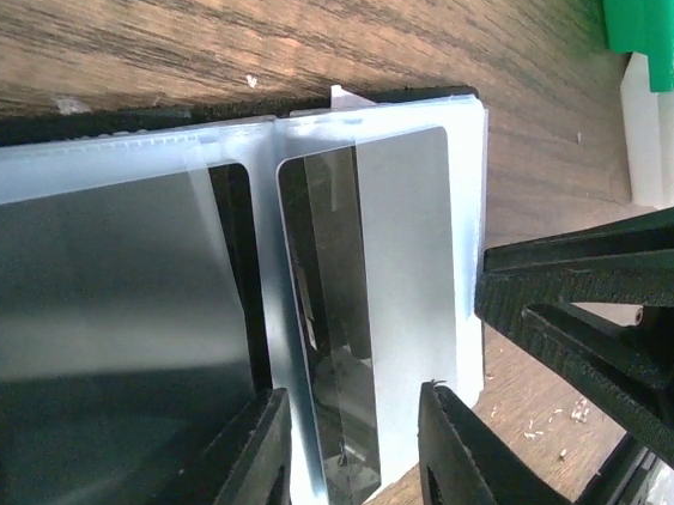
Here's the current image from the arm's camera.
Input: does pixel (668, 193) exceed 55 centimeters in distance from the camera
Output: no
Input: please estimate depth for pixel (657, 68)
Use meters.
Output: approximately 0.214 meters
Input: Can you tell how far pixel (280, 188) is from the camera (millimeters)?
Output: approximately 86 millimeters
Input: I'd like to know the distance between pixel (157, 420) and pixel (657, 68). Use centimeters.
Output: approximately 25.4 centimeters
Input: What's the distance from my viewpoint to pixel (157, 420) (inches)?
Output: approximately 3.1 inches
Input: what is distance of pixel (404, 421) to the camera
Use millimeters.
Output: approximately 121 millimeters
